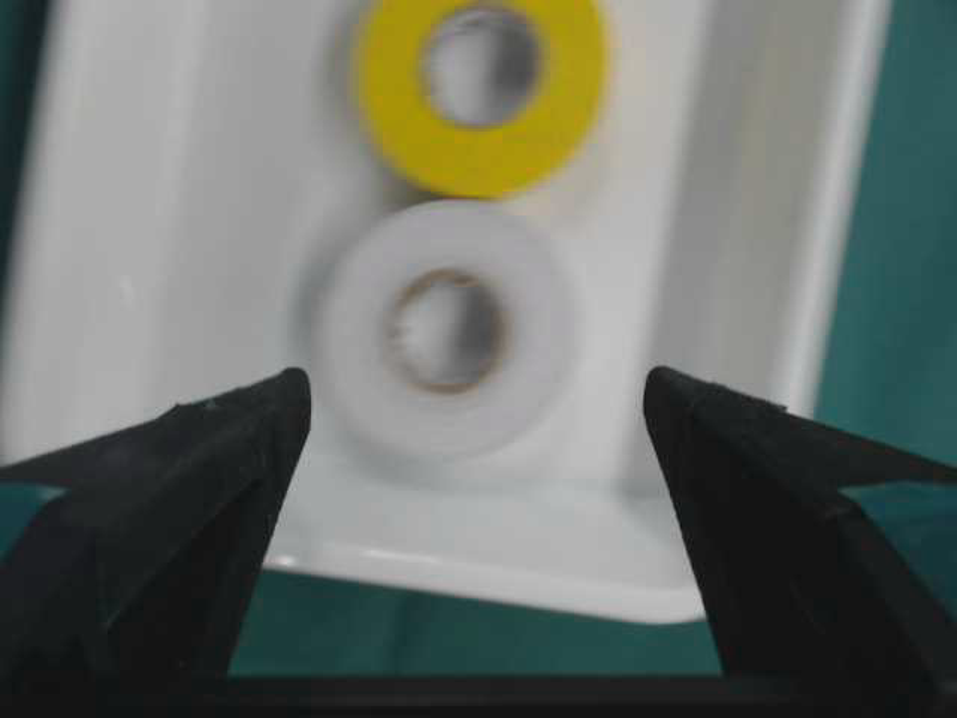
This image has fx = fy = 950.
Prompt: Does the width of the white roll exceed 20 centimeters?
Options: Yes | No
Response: No

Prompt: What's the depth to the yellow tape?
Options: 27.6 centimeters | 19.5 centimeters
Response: 27.6 centimeters

